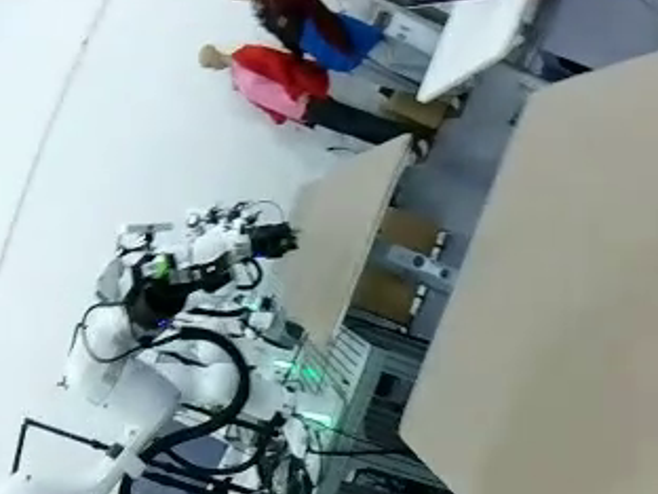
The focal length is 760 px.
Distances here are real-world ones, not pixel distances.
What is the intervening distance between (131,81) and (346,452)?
3.364 metres

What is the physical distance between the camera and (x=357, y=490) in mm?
2390

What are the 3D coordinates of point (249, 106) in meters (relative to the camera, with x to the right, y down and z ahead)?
(-0.518, -0.910, 4.903)

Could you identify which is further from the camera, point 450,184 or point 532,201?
point 450,184

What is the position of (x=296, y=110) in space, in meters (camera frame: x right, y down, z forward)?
(-0.219, -0.884, 4.932)

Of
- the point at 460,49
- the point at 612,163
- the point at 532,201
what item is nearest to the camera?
the point at 612,163

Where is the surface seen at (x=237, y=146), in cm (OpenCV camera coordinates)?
(-59.9, -65.3, 493.8)

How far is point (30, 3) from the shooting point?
178.33 inches

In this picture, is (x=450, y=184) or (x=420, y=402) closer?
(x=420, y=402)

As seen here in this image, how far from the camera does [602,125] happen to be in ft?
3.021

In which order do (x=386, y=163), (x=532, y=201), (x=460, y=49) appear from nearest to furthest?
1. (x=532, y=201)
2. (x=460, y=49)
3. (x=386, y=163)

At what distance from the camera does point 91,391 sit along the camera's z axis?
1.065 m

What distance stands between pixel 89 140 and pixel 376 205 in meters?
3.142

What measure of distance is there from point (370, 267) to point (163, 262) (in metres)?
1.046

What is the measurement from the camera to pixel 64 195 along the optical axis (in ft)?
15.507

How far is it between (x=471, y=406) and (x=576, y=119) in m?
0.415

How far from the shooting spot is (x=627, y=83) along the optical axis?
2.923 feet

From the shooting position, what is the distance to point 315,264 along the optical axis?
2663 millimetres

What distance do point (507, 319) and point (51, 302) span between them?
4.333 m

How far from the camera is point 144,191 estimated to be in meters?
4.834

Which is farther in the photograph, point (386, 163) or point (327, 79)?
point (327, 79)

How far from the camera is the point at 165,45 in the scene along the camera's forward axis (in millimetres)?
4748
